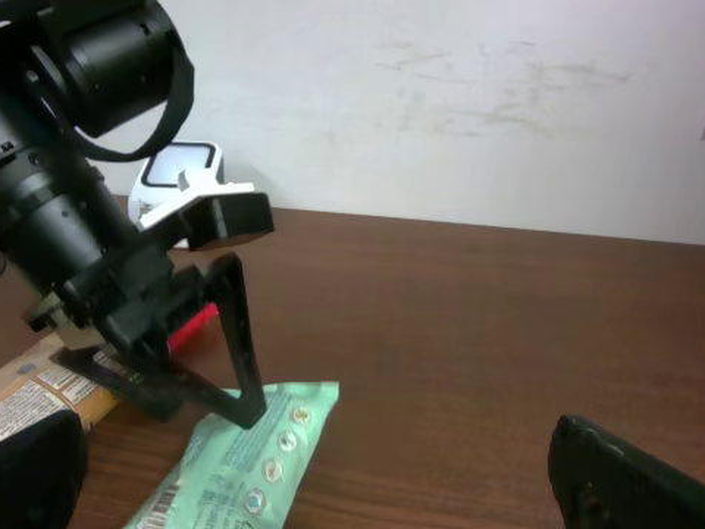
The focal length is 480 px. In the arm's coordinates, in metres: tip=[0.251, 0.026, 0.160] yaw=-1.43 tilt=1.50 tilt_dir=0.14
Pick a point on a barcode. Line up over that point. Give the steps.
Barcode: pixel (162, 504)
Where the gripper would land: below the picture
Gap right in the picture ≈ -0.076 m
Gap up in the picture ≈ 0.085 m
Picture right, in the arm's axes = (cos(yaw), sin(yaw)) = (cos(-1.43), sin(-1.43)) = (0.140, -0.990)
Picture up, in the arm's axes = (-sin(yaw), cos(yaw)) = (0.990, 0.140)
Move = gap right × picture right + gap up × picture up = -0.076 × (0.140, -0.990) + 0.085 × (0.990, 0.140) = (0.074, 0.087) m
New position = tip + move = (0.251, 0.026) + (0.074, 0.087) = (0.325, 0.113) m
Distance to move = √(0.074² + 0.087²) = 0.114 m
Lined up to begin with (within 0.02 m)? 0.114 ≥ 0.02, so no
